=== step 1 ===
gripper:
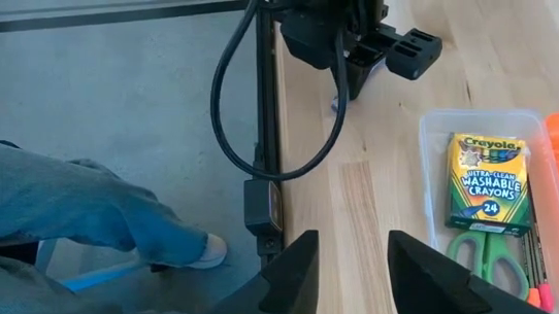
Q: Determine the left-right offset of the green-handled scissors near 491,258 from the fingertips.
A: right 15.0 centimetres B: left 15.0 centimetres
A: A
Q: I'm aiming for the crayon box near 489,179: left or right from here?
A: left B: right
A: B
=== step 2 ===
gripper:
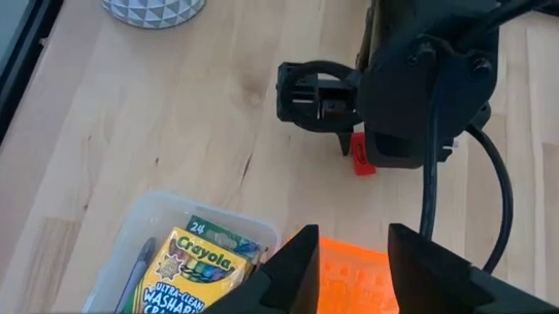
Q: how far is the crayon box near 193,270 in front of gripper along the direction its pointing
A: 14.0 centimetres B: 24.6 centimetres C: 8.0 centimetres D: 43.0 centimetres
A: A
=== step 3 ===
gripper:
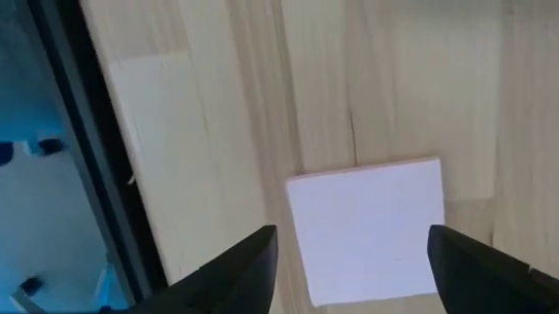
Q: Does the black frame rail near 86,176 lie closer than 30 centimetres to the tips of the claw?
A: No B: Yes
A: B
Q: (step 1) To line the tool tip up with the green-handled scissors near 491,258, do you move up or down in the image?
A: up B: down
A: B
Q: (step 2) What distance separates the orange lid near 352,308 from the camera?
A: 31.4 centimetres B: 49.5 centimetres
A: A
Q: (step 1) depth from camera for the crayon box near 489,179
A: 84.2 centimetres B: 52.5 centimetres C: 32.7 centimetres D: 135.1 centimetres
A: C
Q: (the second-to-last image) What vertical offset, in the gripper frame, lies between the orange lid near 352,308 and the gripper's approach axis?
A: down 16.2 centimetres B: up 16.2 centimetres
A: A
